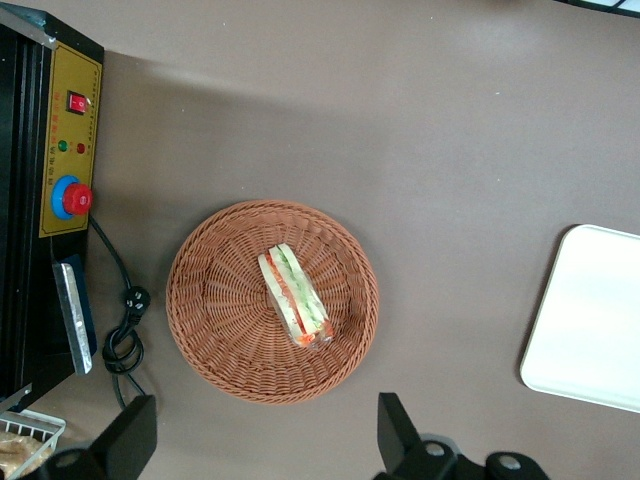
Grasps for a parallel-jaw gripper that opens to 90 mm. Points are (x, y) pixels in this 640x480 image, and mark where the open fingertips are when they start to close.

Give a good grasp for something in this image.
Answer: [[123, 311], [145, 322]]

